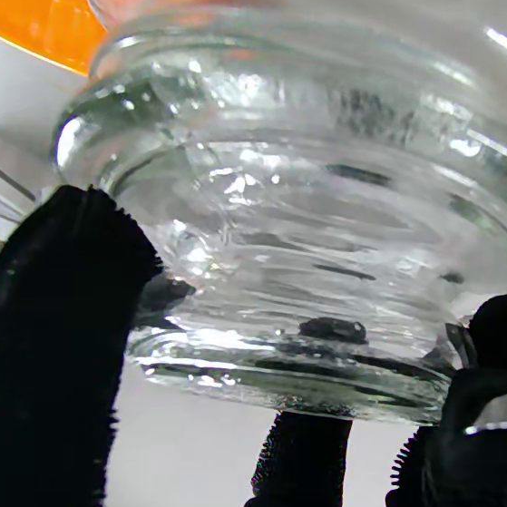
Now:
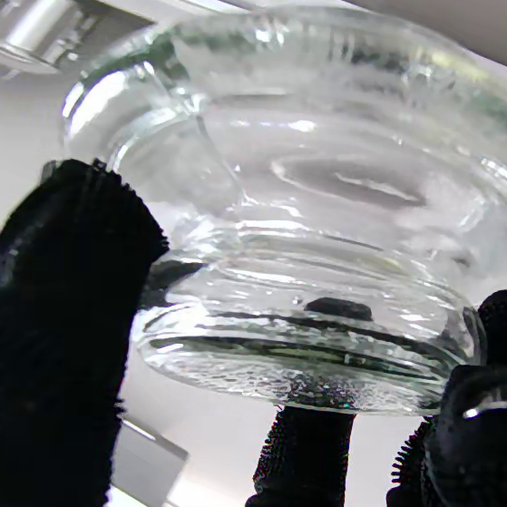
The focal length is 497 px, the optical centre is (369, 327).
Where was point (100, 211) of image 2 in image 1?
on the gripper
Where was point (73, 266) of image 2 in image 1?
on the gripper
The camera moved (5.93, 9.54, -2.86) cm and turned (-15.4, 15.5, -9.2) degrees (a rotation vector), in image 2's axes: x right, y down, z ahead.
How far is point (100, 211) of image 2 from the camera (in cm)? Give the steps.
Match in image 1: it moves with the camera, so can't triangulate
Depth ~ 7.7 cm
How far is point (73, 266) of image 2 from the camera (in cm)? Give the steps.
Match in image 1: it moves with the camera, so can't triangulate
Depth ~ 7.1 cm
